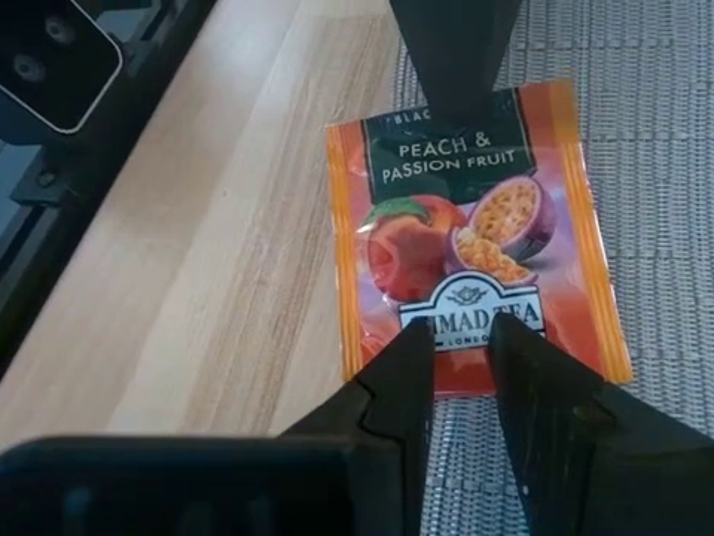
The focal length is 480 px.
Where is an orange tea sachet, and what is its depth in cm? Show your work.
Location: (467, 233)
Edges: (336, 254), (597, 230)
Span in the image = sqrt((597 - 336)^2 + (254 - 230)^2) = 262 px
True span ≈ 5.9 cm
Distance from the camera = focal length * true span / span in the image = 480 * 5.9 / 262 = 10.8 cm
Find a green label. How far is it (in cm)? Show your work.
Location: (427, 158)
Edges: (369, 170), (527, 138)
Span in the image = sqrt((527 - 369)^2 + (170 - 138)^2) = 161 px
True span ≈ 3.8 cm
Distance from the camera = focal length * true span / span in the image = 480 * 3.8 / 161 = 11.3 cm
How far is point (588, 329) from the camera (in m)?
0.098
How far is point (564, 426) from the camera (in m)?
0.071
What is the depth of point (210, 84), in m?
0.169
